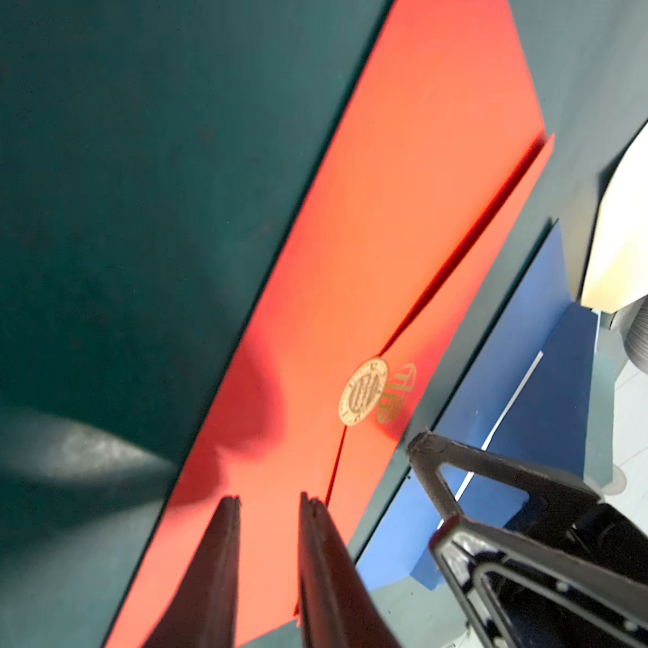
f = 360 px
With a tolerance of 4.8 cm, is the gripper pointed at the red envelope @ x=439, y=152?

No.

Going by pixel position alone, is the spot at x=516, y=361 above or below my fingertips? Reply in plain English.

In the image, the spot at x=516, y=361 is above the fingertips.

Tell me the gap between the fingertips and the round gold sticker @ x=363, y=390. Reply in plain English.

Approximately 5.2 cm.

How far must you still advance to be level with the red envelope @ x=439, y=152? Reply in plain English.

The red envelope @ x=439, y=152 is 5.1 cm ahead.

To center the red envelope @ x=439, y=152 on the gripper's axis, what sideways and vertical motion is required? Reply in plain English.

The gripper should go 4.8 cm to the right and 7.9 cm up.

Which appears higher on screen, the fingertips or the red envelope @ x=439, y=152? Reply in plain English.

In the 2D image, the red envelope @ x=439, y=152 appears higher than the fingertips.

